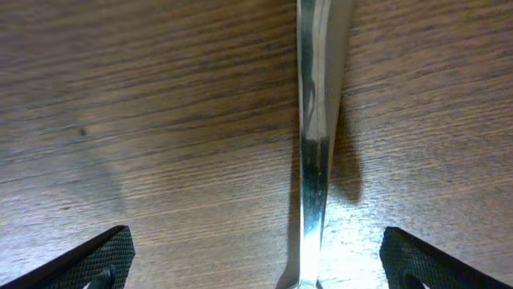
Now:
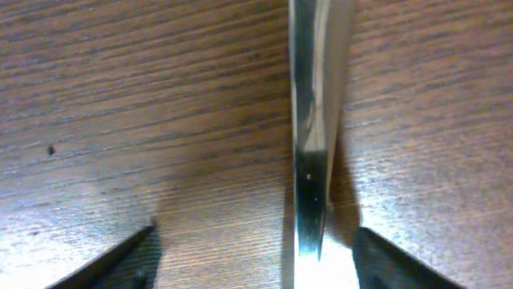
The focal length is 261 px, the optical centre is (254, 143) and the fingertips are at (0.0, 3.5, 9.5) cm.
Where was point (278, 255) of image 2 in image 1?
[285, 227]
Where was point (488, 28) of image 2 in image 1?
[470, 21]
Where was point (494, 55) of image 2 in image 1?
[475, 45]
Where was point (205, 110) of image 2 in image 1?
[222, 95]
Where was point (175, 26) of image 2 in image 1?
[196, 20]
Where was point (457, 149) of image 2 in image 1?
[443, 130]
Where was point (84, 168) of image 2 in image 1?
[114, 149]
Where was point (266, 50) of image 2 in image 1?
[276, 41]
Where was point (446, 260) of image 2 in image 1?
[434, 230]
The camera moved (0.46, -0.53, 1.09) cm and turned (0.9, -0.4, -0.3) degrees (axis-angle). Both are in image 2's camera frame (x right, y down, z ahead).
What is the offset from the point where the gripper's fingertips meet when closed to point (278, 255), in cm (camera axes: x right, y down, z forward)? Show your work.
Same point in image 1: (285, 227)
Lens distortion: small
With the camera's turn undone = (285, 227) rotated by (-0.9, 0.4, 0.3) degrees = (287, 232)
Parallax in y = 232 − 255 = -23 px
Pixels from centre = 232 − 143 = 89 px
Depth = (focal length × move down − pixels from centre × move ahead) ÷ parallax = (261 × (-0.53) − 89 × 1.09) ÷ (-23) = (-138.33 − 97.01) ÷ (-23) = -235.34 ÷ (-23) = 10.2 cm
Right of the camera = (x − centre x) × depth ÷ focal length = (278 − 254) × 10.2 ÷ 261 = 0.9 cm
Down from the camera = (y − centre y) × depth ÷ focal length = (255 − 143) × 10.2 ÷ 261 = 4.4 cm
From the fingertips = (right, down, depth) − fingertips = (0.9, 4.4, 10.2) − (0.0, 3.5, 9.5) = (0.9, 0.9, 0.7) cm
Would the fingertips close on that exact spot? maybe
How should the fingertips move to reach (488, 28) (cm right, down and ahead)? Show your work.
Same point in image 1: (470, 21)
Lens distortion: small
With the camera's turn undone = (470, 21) rotated by (-0.9, 0.4, 0.3) degrees = (472, 26)
Parallax in x = 472 − 488 = -16 px
Pixels from centre = 472 − 254 = 218 px
Depth = (focal length × move right − pixels from centre × move ahead) ÷ parallax = (261 × 0.46 − 218 × 1.09) ÷ (-16) = (120.06 − 237.62) ÷ (-16) = -117.56 ÷ (-16) = 7.3 cm
Right of the camera = (x − centre x) × depth ÷ focal length = (488 − 254) × 7.3 ÷ 261 = 6.5 cm
Down from the camera = (y − centre y) × depth ÷ focal length = (28 − 143) × 7.3 ÷ 261 = -3.2 cm
From the fingertips = (right, down, depth) − fingertips = (6.5, -3.2, 7.3) − (0.0, 3.5, 9.5) = (6.5, -6.7, -2.2) cm
Would the fingertips close on that exact spot? no
